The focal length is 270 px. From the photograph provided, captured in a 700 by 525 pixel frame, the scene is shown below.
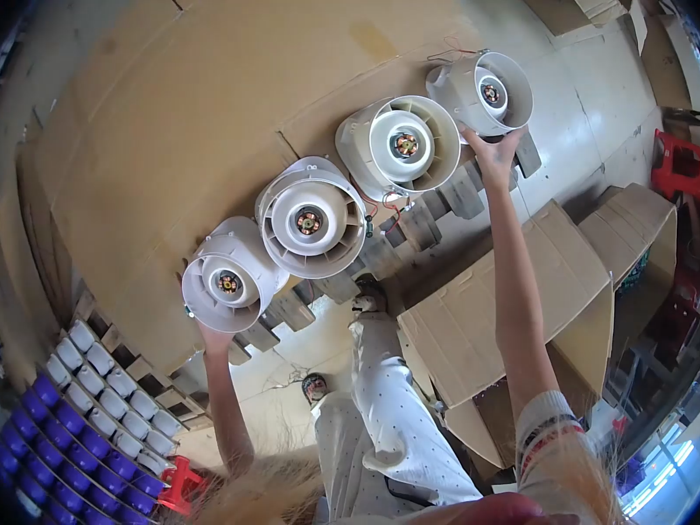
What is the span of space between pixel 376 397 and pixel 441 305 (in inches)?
8.15

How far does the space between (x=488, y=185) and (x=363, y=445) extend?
540 millimetres

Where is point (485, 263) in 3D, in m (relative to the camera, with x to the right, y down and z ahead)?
(0.259, 0.002, 0.471)

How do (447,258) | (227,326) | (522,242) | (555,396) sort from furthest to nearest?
(447,258) → (227,326) → (522,242) → (555,396)

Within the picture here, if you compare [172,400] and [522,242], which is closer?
[522,242]

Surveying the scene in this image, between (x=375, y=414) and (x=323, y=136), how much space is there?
1.399ft

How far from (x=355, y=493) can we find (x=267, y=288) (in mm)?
420

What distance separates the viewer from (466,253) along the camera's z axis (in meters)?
0.711

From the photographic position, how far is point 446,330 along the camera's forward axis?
46.5 cm

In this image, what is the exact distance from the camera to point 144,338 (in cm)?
44.2

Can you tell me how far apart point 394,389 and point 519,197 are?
721mm

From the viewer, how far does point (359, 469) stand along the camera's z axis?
41.8 cm

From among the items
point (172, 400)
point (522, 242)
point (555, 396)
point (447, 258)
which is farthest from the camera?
point (172, 400)

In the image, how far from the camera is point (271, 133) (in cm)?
33.1

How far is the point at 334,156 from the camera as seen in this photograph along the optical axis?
0.350 metres

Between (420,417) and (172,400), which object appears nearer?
(420,417)

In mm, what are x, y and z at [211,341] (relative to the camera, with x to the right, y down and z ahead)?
(-219, 124, 370)

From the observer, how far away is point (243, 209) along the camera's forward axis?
0.359m

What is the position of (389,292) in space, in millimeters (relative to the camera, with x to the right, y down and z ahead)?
(119, 93, 815)

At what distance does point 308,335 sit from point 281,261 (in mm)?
576

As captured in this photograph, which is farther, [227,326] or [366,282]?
[366,282]

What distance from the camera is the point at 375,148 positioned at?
0.300 metres

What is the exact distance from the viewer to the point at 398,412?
37.3cm
